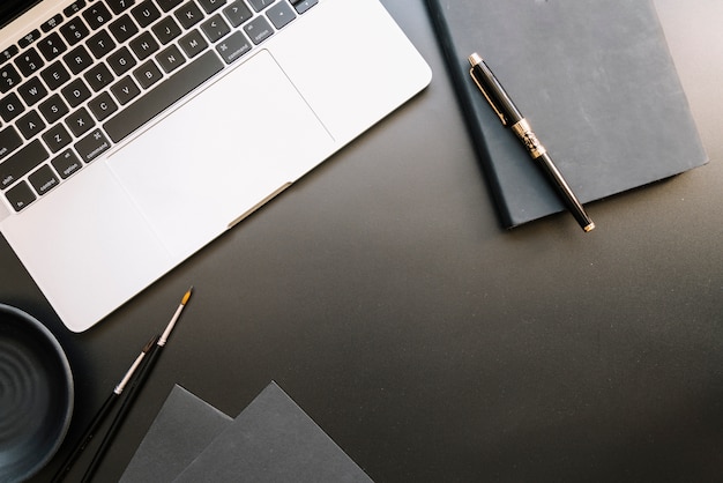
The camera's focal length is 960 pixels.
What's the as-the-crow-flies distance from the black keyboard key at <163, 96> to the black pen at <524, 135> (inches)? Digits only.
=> 9.2
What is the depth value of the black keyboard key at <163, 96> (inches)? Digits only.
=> 24.4
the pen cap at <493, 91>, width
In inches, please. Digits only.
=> 0.5
